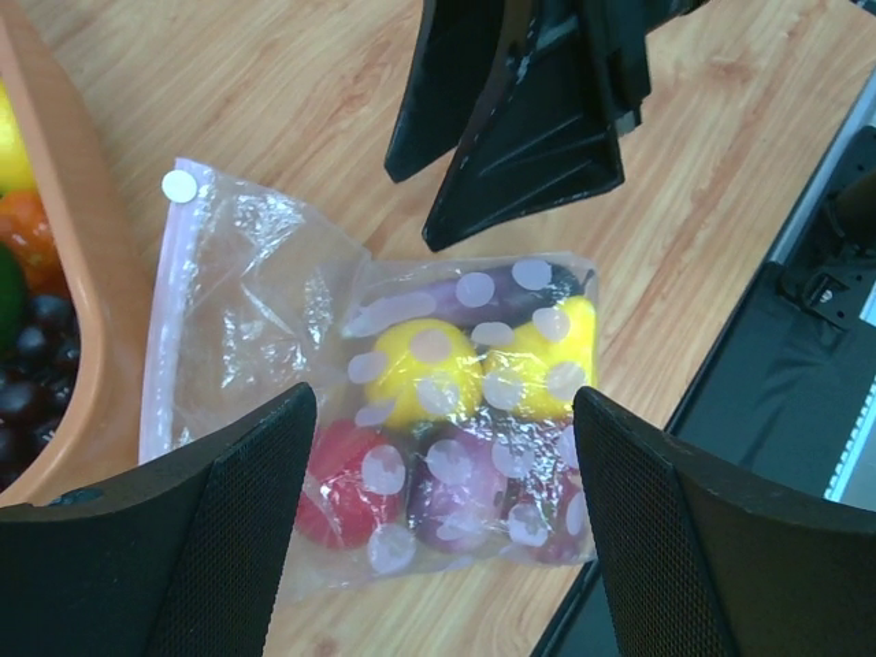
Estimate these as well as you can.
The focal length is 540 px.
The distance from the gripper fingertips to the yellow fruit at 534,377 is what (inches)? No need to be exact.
It measures 7 inches.

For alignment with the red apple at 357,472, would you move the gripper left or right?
The answer is left.

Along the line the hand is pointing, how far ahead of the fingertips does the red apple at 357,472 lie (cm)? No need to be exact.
Approx. 4 centimetres.

